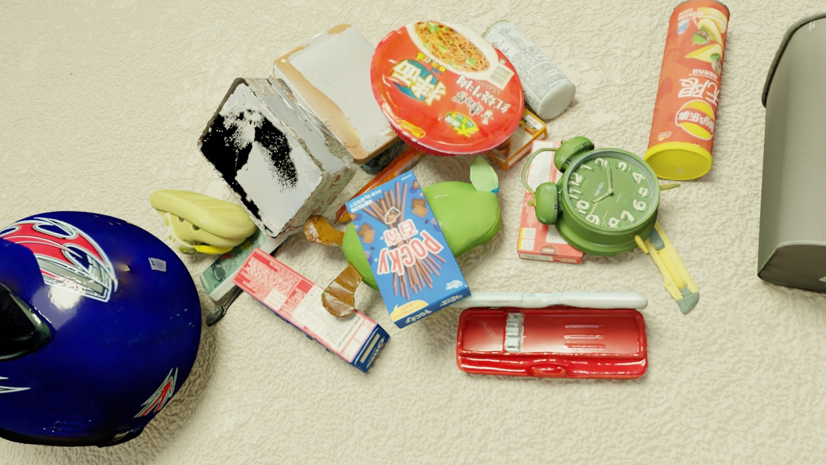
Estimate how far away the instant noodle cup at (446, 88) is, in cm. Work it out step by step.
Endpoints: (371, 87), (522, 87)
Physical span ≈ 18.5 cm
Span in the image = 522 - 371 = 151 px
Focal length ≈ 590 px
Distance from the camera = focal length * physical span / span in the image = 590 * 18.5 / 151 = 72.3 cm
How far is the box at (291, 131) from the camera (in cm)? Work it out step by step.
Endpoints: (214, 168), (373, 47)
Physical span ≈ 25.6 cm
Span in the image = sqrt((373 - 214)^2 + (168 - 47)^2) = 200 px
Distance from the camera = focal length * physical span / span in the image = 590 * 25.6 / 200 = 75.5 cm
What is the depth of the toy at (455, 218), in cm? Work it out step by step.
Endpoints: (308, 239), (494, 171)
Physical span ≈ 23.8 cm
Span in the image = sqrt((494 - 308)^2 + (239 - 171)^2) = 198 px
Distance from the camera = focal length * physical span / span in the image = 590 * 23.8 / 198 = 70.9 cm
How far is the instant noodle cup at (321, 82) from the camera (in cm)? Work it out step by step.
Endpoints: (289, 52), (382, 150)
Physical span ≈ 19.8 cm
Span in the image = sqrt((382 - 289)^2 + (150 - 52)^2) = 135 px
Distance from the camera = focal length * physical span / span in the image = 590 * 19.8 / 135 = 86.5 cm
